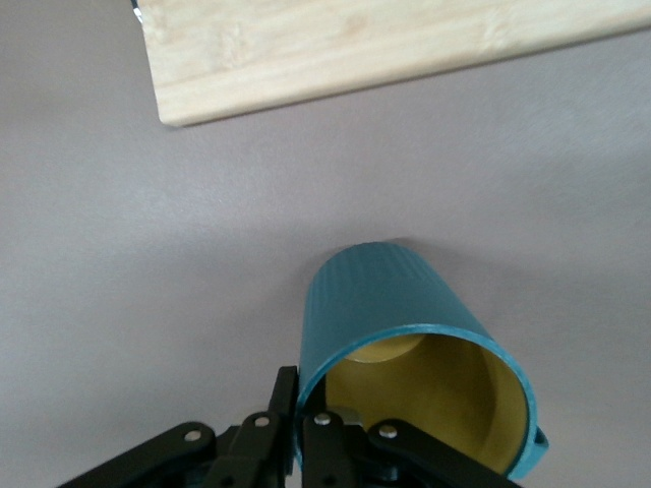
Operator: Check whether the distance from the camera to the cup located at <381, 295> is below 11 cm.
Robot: no
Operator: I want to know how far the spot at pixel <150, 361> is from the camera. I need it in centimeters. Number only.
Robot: 27
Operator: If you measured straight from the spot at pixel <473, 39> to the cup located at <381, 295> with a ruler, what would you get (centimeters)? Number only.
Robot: 13
